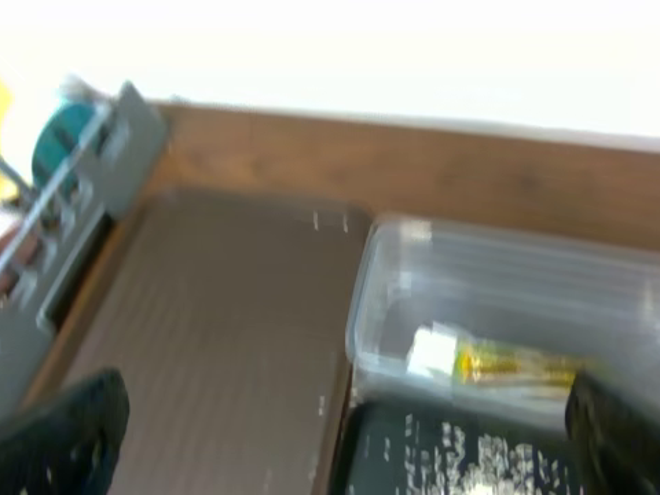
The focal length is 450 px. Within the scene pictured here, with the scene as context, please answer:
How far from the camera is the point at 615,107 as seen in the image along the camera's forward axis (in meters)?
0.51

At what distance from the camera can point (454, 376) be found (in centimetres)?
39.2

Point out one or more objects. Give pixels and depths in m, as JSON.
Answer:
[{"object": "black tray", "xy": [380, 426], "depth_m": 0.401}, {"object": "tub", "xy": [366, 297], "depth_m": 0.372}]

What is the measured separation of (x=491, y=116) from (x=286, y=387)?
1.344 feet

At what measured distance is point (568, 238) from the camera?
48.5 centimetres

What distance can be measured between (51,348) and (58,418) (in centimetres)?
47.8

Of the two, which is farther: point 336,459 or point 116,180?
point 116,180

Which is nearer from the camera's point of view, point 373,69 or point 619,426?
point 619,426

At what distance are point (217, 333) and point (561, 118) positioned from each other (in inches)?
18.72

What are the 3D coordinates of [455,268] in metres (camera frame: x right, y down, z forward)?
(0.121, 0.021, 0.427)

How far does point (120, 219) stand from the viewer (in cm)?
55.9

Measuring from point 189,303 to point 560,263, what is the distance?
0.37 meters

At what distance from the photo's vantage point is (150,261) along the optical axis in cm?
52.3

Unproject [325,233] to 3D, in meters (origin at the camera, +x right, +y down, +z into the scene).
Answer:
(-0.005, -0.017, 0.518)

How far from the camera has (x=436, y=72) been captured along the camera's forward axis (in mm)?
525

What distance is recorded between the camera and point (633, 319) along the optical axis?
0.41 meters

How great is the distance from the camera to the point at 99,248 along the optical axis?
0.54 m

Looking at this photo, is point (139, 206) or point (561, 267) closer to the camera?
point (561, 267)
